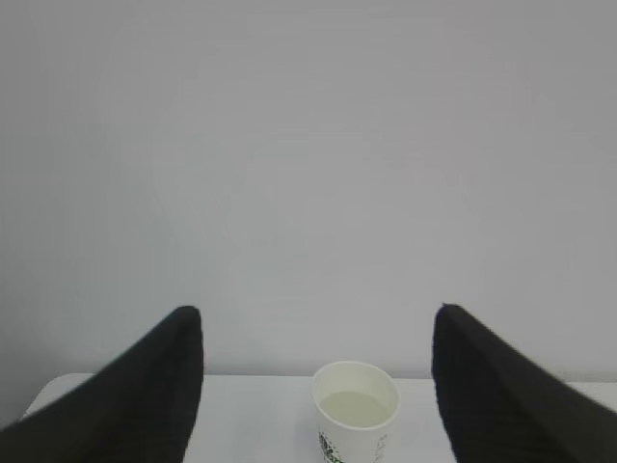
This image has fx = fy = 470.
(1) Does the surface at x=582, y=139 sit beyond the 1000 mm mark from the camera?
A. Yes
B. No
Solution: B
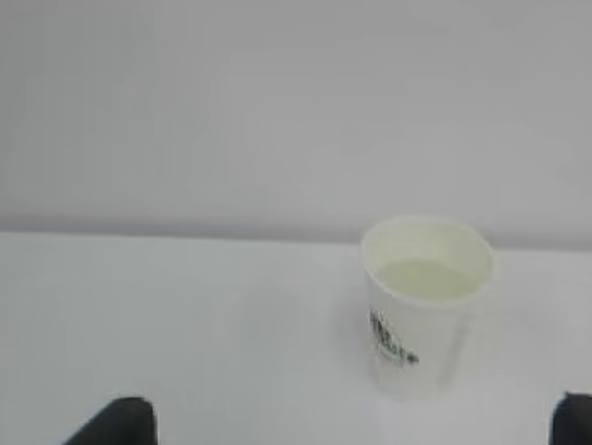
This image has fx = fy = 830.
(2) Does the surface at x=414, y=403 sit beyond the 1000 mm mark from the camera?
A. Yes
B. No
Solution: B
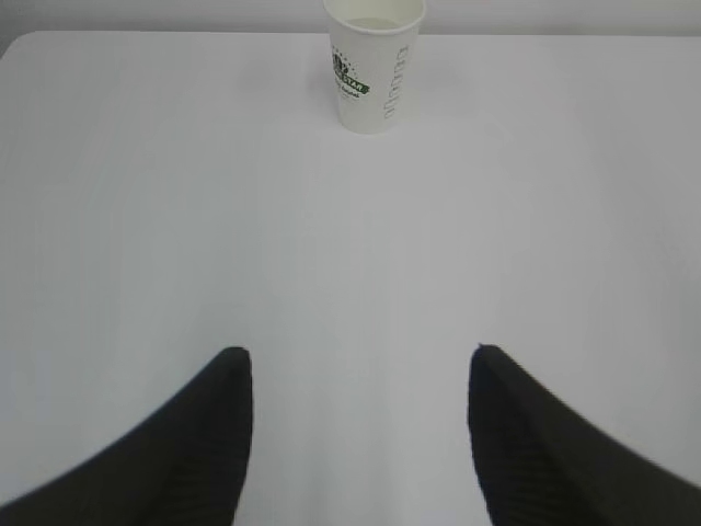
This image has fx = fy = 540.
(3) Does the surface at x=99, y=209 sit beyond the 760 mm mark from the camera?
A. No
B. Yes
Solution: A
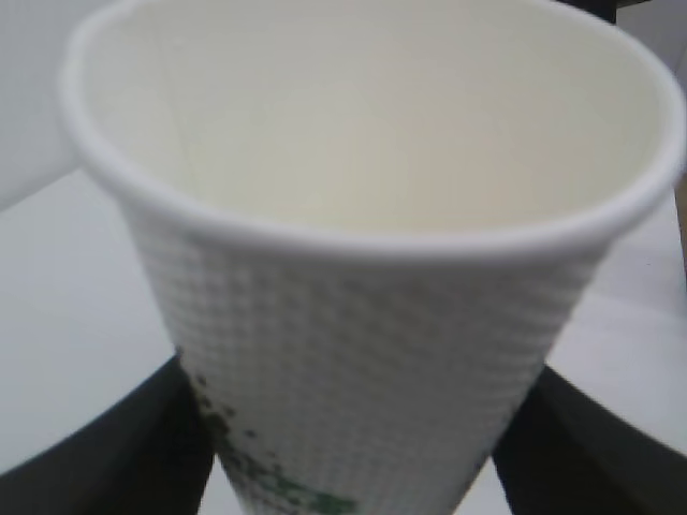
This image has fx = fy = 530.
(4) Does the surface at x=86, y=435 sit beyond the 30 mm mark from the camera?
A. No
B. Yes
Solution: B
